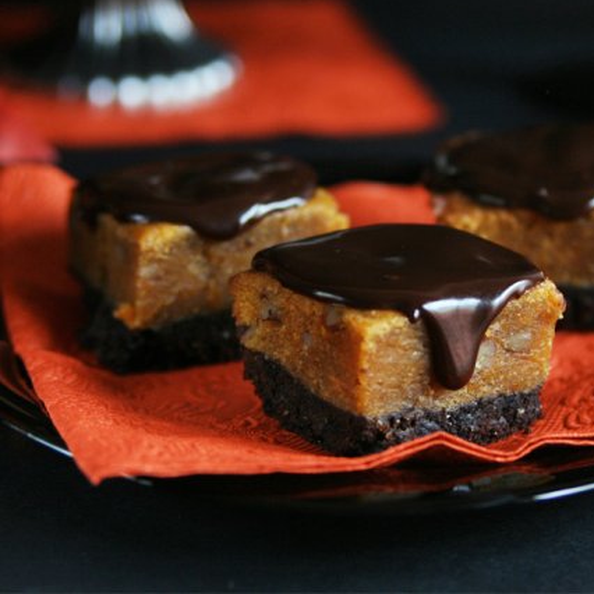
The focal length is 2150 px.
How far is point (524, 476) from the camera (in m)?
0.368
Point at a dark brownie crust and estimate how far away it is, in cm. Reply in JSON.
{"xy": [386, 427], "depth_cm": 38.2}
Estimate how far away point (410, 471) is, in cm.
37.2
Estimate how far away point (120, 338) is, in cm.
43.3
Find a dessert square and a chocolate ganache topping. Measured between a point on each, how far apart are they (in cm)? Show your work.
Dessert square: at (396, 336), depth ≈ 37.8 cm
Chocolate ganache topping: at (412, 280), depth ≈ 38.3 cm
Difference in the image plane ≈ 1.0 cm
Depth difference = 38.3 - 37.8 = 0.5 cm
Total distance = sqrt(difference in the image plane^2 + depth difference^2) = sqrt(1.0^2 + 0.5^2) = 1.1 cm
